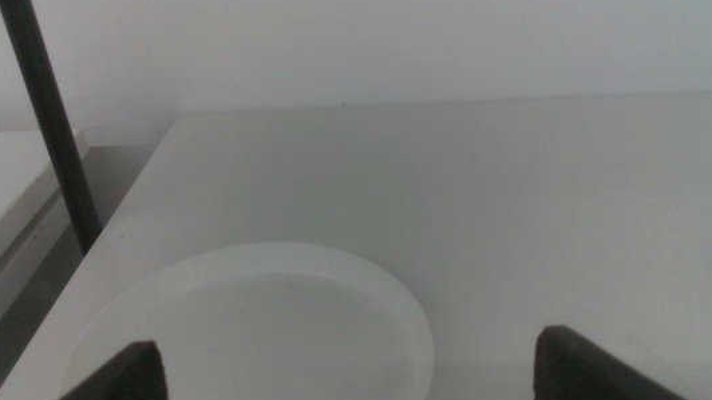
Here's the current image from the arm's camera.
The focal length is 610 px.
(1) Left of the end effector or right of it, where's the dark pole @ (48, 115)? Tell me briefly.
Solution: Left.
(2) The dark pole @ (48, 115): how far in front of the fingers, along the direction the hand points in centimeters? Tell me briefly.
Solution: Close to 30.2 cm.
